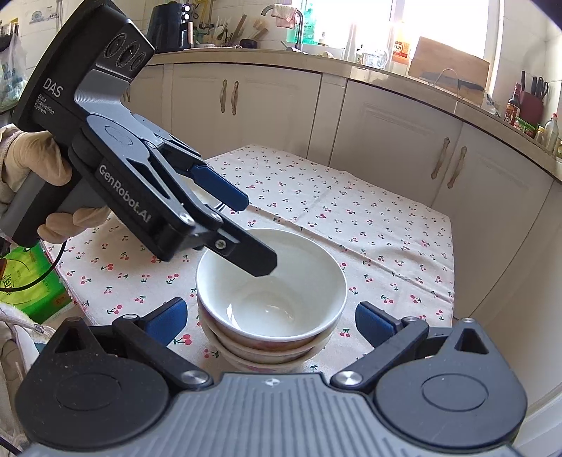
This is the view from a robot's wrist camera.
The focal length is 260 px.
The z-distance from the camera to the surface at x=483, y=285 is 725 mm.
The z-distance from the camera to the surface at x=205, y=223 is 119 mm.
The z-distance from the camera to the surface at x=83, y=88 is 96 mm.
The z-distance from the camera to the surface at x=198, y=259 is 322 mm.
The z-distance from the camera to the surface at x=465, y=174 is 617 mm.
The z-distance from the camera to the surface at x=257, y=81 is 836 mm.
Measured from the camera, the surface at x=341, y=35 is 1002 mm away.
